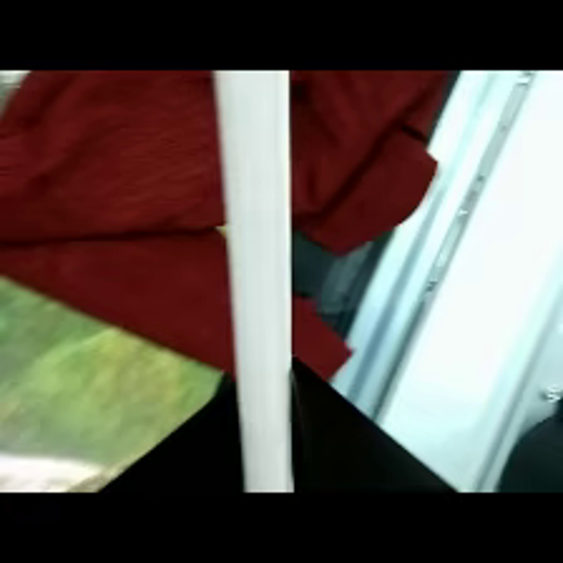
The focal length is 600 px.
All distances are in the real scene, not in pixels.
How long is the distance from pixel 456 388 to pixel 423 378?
0.075 feet

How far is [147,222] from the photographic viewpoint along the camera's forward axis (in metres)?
0.344

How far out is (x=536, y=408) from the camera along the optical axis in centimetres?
39.4

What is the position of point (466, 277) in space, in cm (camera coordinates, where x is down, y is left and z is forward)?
(-0.8, -12.9, 38.3)

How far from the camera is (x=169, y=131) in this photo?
0.339 m

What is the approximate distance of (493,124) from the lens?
37.7cm

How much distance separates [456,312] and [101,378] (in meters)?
0.221

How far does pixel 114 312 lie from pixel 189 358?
0.049m

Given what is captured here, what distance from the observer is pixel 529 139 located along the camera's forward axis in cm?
37.7

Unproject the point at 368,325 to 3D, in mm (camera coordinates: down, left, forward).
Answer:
(22, -66, 380)

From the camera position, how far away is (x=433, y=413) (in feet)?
1.271

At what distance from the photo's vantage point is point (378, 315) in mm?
380

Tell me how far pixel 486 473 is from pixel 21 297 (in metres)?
0.310

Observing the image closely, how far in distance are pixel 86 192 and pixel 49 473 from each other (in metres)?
0.159

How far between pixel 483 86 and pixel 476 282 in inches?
4.80

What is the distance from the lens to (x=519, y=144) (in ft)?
1.238

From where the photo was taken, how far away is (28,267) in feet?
1.081

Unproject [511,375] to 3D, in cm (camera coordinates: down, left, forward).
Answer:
(5.5, -16.1, 39.1)
